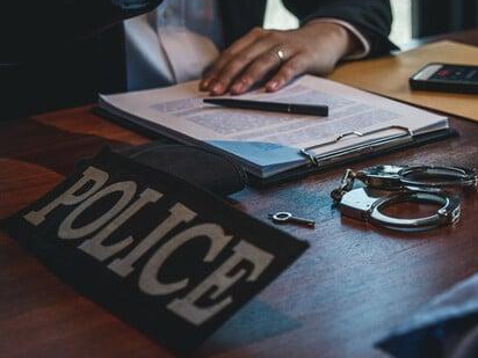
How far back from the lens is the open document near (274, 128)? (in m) 1.238 m
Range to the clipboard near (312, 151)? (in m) 1.171 m
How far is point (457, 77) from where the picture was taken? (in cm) 136.7 cm
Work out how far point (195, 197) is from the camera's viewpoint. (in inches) 39.2 in
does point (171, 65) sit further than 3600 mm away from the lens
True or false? False
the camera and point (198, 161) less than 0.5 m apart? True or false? False
